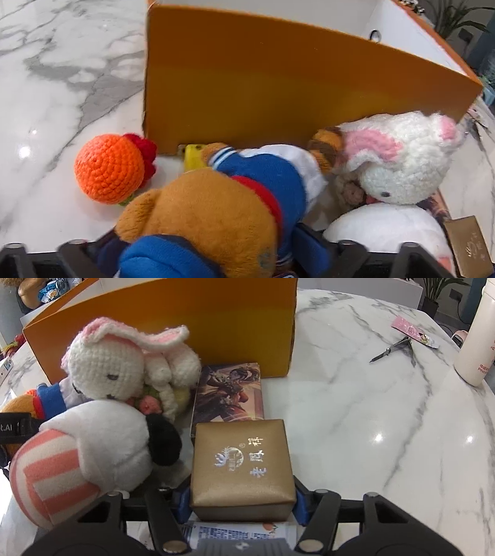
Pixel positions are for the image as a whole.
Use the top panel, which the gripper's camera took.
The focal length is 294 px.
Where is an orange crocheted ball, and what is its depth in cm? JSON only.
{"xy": [113, 169], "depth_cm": 14.8}
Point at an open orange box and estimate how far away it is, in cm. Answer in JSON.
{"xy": [291, 74], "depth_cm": 15.4}
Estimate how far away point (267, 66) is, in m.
0.149
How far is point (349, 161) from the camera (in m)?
0.147
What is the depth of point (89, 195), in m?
0.152
